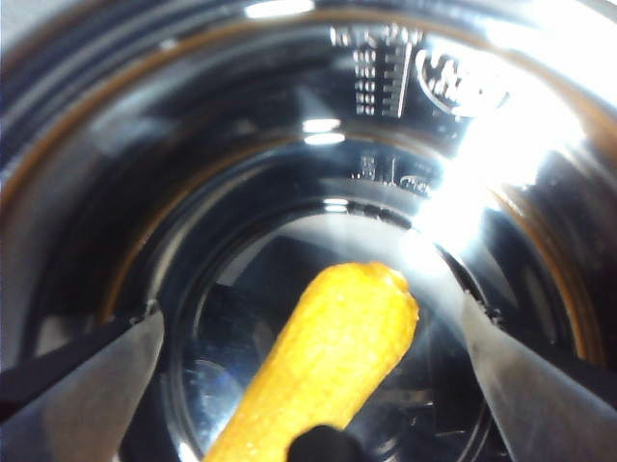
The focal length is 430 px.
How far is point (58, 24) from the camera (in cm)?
11.1
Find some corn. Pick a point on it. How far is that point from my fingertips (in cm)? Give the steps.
Where the fingertips would meet: at (315, 313), depth ~ 13.4 cm
Corn: at (350, 327), depth ~ 12.8 cm
Forward = object depth - fingertip depth = 12.8 - 13.4 = -0.6 cm
Right of the fingertips ~ 1.0 cm
Down from the fingertips ~ 0.3 cm
Distance = sqrt(forward**2 + right**2 + down**2) = sqrt((-0.6)**2 + 1.0**2 + 0.3**2) = 1.2 cm
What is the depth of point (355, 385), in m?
0.123
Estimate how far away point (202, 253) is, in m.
0.180
